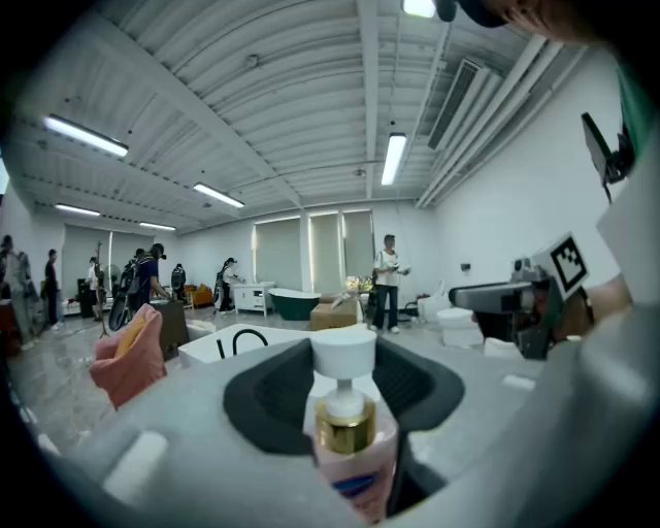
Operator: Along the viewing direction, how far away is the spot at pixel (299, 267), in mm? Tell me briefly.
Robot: The distance between the lens and the spot at pixel (299, 267) is 4098 millimetres.
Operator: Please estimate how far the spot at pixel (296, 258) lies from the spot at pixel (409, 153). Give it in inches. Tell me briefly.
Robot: Between the spot at pixel (296, 258) and the spot at pixel (409, 153), the distance is 136.6 inches.
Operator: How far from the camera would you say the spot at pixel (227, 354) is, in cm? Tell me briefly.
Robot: The distance between the lens and the spot at pixel (227, 354) is 120.9 centimetres.
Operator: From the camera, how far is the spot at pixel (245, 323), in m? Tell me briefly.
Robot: In this image, the depth of the spot at pixel (245, 323) is roughly 3.022 metres.
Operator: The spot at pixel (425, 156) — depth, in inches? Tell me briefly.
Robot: The spot at pixel (425, 156) has a depth from the camera of 84.9 inches.
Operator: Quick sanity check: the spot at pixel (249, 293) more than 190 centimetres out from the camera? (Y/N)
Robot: Y.
